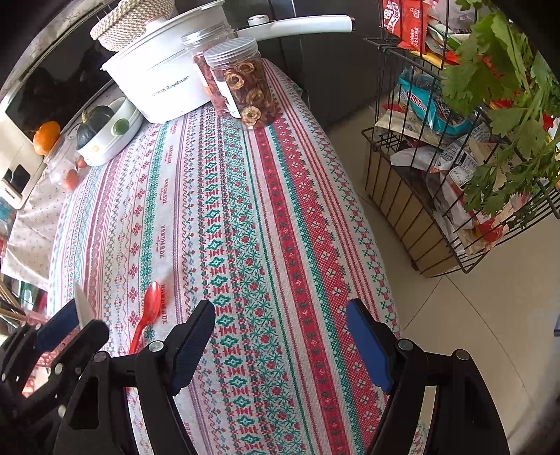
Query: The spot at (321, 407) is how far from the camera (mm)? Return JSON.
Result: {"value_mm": 126}
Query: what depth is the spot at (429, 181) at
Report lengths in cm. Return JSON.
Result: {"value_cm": 25.4}
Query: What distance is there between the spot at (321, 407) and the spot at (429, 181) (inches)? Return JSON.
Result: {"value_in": 12.4}
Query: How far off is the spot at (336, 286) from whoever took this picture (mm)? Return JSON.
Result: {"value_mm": 157}
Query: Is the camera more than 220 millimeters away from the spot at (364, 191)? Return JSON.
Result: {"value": true}
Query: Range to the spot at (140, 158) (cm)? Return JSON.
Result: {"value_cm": 28.5}
